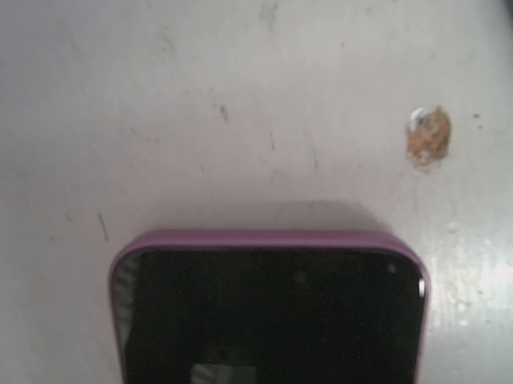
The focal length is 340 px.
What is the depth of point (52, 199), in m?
0.084
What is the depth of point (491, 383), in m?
0.094
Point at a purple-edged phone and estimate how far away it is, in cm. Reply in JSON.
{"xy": [271, 325], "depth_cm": 7.8}
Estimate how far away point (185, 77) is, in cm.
7.6
